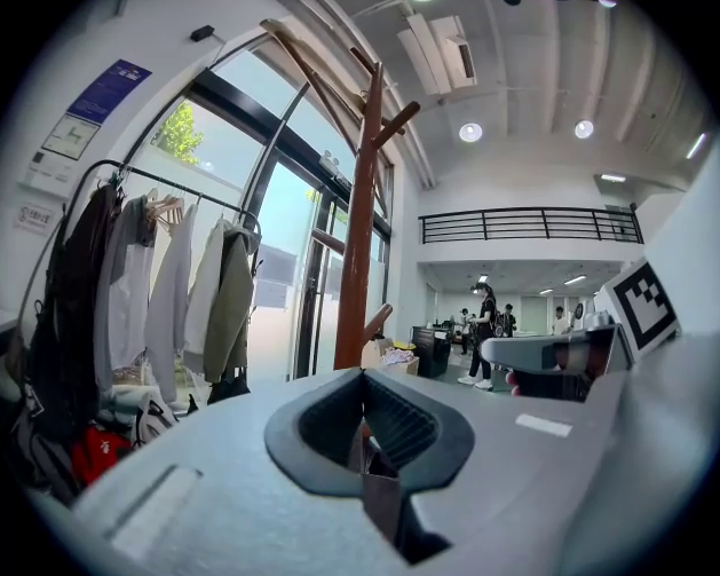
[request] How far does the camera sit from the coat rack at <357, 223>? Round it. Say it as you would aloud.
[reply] Nineteen centimetres
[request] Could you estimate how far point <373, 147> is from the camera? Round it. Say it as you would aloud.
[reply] Twenty-one centimetres
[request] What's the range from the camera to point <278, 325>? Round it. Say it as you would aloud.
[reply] One hundred forty-five centimetres
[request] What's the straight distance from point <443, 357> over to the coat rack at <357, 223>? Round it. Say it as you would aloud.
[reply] Three hundred twenty-one centimetres
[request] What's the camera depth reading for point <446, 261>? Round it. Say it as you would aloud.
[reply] Three hundred seventy-two centimetres
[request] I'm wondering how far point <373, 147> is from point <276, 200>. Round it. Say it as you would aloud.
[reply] One hundred fifty centimetres
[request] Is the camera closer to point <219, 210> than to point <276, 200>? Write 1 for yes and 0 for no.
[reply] 1
